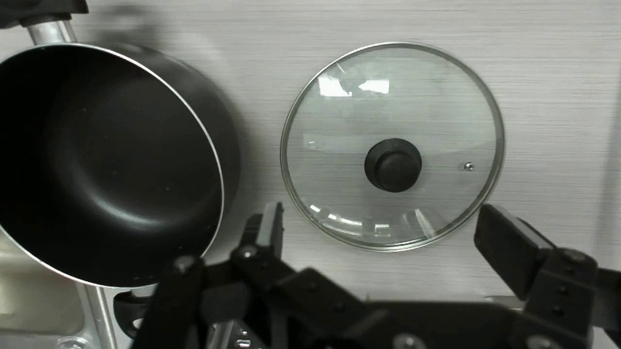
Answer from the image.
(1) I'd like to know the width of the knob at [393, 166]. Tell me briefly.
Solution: The knob at [393, 166] is approximately 57 millimeters in width.
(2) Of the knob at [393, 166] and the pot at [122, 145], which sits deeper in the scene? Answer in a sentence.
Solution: Checking the knob at [393, 166] against the pot at [122, 145], the farther from the camera turns out to be the pot.
